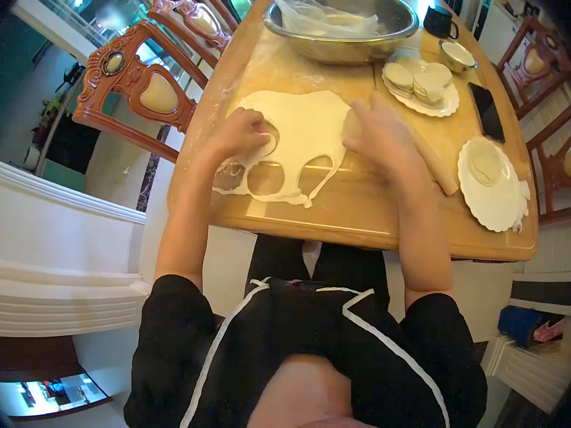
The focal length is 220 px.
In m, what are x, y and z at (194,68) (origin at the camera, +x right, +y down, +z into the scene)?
(-0.386, -0.627, 0.729)

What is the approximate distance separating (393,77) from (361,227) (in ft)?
0.992

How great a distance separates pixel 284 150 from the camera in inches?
15.51

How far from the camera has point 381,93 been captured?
0.363 m

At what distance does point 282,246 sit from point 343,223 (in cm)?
36.0

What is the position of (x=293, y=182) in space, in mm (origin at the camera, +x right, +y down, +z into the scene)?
(14, -54, 375)

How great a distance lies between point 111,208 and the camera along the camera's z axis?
3.362ft

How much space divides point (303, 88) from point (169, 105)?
555 millimetres

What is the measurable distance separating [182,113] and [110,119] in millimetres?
323

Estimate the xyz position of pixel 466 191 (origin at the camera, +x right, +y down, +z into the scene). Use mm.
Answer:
(316, -39, 283)

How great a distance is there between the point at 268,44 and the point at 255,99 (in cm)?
22.8

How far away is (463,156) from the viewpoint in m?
0.292

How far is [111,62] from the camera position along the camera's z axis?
406 mm

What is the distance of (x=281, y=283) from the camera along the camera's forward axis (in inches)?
13.17

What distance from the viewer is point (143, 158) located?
1.566 m

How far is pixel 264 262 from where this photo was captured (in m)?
0.660

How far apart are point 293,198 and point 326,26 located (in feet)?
1.171

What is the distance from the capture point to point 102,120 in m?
0.434
